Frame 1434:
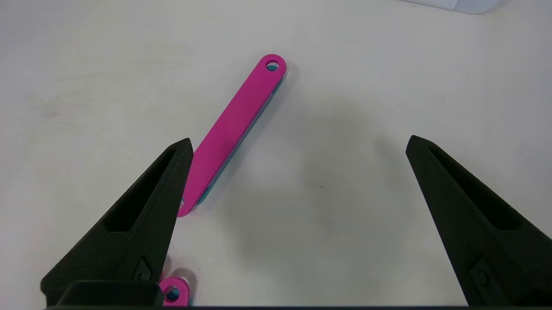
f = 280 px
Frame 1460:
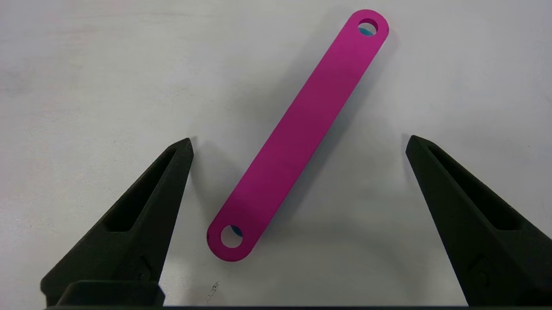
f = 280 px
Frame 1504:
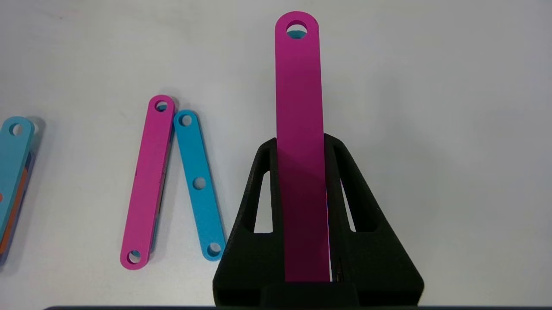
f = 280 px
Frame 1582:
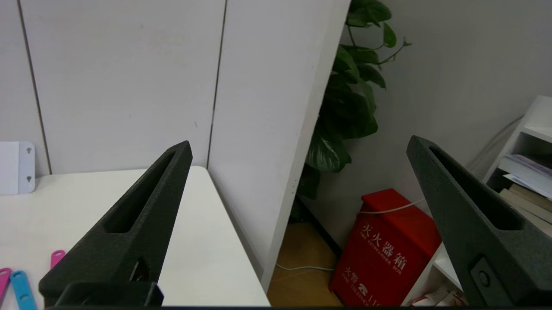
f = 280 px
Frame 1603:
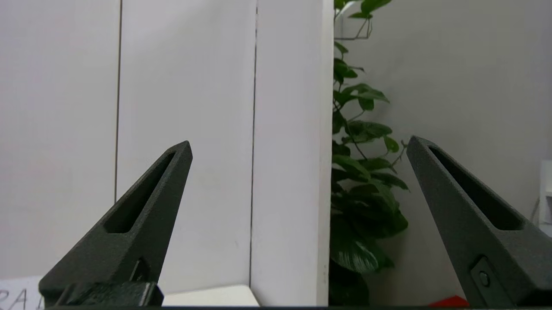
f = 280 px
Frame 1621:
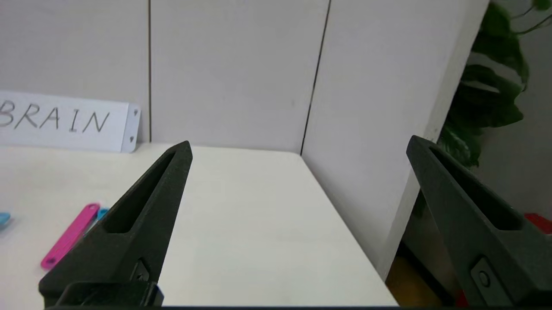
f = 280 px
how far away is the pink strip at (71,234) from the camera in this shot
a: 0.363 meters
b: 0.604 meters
a
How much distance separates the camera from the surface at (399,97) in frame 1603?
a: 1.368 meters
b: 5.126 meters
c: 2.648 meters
a
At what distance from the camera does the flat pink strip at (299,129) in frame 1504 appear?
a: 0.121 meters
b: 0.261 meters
a
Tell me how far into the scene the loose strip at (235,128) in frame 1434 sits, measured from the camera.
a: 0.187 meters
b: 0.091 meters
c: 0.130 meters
a
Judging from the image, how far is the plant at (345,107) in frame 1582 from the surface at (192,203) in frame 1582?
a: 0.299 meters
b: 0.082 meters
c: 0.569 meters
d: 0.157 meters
c
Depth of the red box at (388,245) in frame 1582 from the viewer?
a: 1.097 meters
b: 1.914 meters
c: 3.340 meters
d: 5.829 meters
a
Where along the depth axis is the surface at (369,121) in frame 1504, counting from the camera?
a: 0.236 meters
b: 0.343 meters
a
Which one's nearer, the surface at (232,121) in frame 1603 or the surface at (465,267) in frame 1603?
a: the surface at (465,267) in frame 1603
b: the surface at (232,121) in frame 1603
a
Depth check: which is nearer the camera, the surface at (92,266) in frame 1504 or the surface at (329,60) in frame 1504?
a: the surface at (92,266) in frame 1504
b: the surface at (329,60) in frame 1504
a
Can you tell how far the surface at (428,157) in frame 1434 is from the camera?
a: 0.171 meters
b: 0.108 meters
b
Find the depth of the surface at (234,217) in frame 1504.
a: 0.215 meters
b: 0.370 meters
a
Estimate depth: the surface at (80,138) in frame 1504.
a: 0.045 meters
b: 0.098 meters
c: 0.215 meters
c
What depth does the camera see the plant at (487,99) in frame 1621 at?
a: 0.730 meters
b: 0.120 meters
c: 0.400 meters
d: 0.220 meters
a
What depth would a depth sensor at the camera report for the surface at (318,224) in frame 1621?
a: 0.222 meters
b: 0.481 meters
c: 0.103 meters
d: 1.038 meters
b
